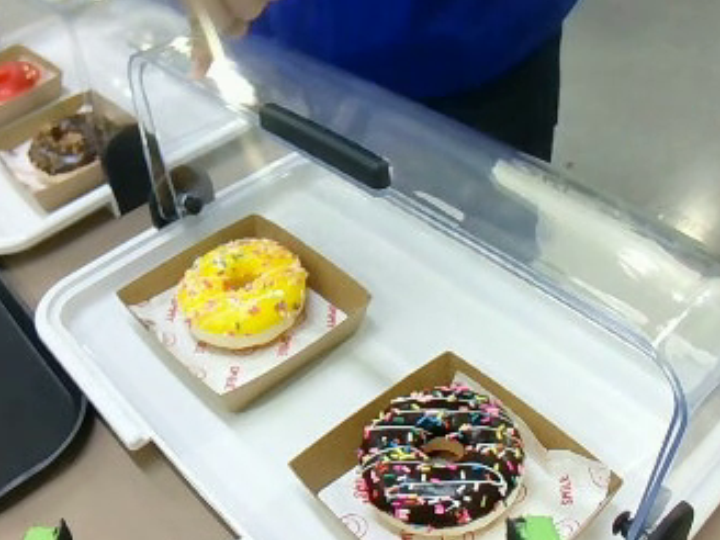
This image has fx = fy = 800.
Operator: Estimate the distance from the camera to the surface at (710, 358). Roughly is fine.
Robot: 30 centimetres
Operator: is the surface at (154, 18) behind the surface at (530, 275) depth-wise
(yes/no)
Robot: yes
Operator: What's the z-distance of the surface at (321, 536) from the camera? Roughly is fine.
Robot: 44 centimetres
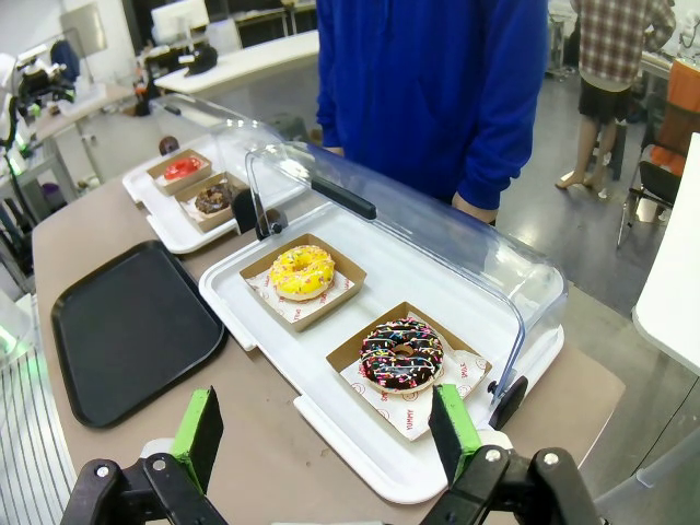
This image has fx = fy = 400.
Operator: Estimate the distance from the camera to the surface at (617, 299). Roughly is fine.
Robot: 151 centimetres
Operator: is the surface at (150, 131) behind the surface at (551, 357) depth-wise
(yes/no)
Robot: yes
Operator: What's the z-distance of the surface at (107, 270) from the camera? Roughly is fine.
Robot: 66 centimetres
